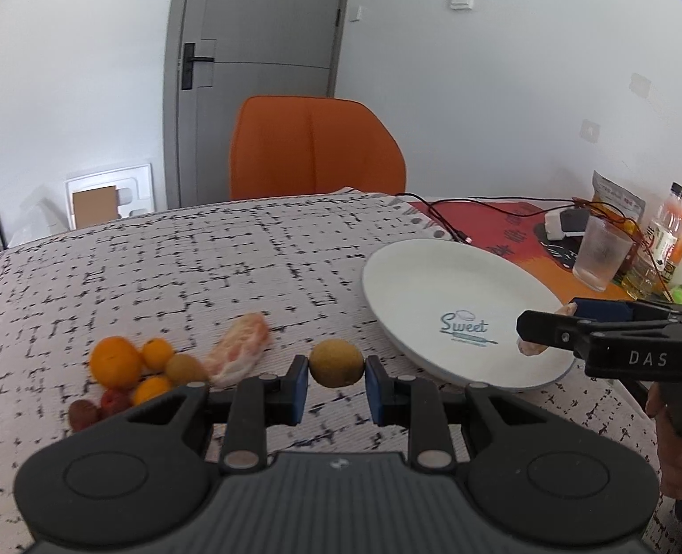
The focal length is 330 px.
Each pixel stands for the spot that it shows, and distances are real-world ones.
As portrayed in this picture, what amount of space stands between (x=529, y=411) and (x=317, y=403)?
0.154 meters

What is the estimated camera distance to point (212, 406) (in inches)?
3.39

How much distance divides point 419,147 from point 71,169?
1.582 m

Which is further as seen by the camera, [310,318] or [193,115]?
[193,115]

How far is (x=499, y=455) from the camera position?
2.20 inches

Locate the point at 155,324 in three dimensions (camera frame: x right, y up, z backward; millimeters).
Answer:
(-151, -38, -235)

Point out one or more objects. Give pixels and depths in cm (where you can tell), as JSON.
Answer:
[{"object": "round brownish-yellow fruit", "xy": [337, 363], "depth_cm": 14.4}, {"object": "glass", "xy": [600, 259]}]

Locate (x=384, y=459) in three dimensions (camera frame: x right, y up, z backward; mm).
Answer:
(9, -37, -59)

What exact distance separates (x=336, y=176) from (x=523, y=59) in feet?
2.165

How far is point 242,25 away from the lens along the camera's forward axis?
46.12 inches

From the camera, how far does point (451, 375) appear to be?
0.193 meters

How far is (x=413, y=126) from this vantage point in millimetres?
1159

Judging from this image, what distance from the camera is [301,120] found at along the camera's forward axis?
2.400ft

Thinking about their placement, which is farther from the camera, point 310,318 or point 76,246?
point 76,246

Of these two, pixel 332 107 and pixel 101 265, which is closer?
pixel 101 265

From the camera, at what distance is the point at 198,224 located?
0.402m

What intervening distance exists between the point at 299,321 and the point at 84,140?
157.9 centimetres

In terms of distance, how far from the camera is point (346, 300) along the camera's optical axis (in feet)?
0.996
